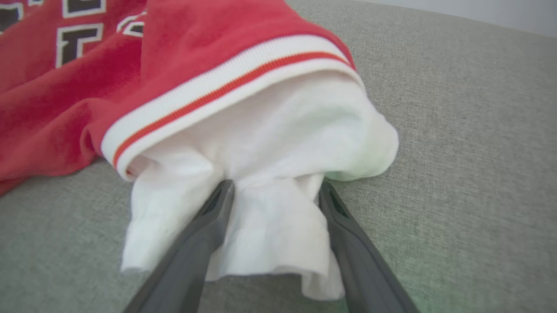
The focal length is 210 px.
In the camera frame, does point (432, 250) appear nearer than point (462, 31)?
Yes

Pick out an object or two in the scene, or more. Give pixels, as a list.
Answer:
- white sleeve [270,143]

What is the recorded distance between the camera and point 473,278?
86 millimetres

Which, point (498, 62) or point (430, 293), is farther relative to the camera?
point (498, 62)

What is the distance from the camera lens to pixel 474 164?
0.355 ft

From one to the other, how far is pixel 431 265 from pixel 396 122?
0.080m

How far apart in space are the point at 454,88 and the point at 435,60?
3.4cm

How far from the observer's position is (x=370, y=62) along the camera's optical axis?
0.163 meters

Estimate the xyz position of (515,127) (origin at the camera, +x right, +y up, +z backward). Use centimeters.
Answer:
(13.6, 2.7, -11.6)

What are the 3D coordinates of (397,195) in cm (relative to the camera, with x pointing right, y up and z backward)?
(6.0, -1.1, -10.7)

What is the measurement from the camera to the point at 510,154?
0.358 ft

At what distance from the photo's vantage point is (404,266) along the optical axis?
0.092 metres

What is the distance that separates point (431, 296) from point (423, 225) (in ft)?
0.097

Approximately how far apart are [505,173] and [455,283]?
65mm

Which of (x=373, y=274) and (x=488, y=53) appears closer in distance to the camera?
(x=373, y=274)

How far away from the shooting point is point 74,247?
0.329 feet

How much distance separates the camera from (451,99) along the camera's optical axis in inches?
5.20

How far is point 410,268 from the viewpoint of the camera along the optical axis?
9.1cm
